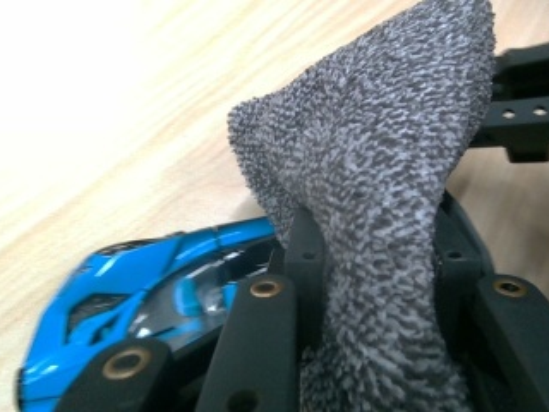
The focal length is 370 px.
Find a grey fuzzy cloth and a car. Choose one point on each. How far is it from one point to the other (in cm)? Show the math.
Grey fuzzy cloth: at (350, 141), depth ≈ 8.1 cm
Car: at (151, 287), depth ≈ 11.7 cm
Offset across the image ≈ 7.3 cm
Depth offset = 11.7 - 8.1 = 3.6 cm
Distance = √(offset across the image² + depth offset²) = √(7.3² + 3.6²) = 8.1 cm
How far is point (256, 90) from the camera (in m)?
0.198
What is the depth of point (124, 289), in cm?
11.7
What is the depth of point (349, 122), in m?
0.085
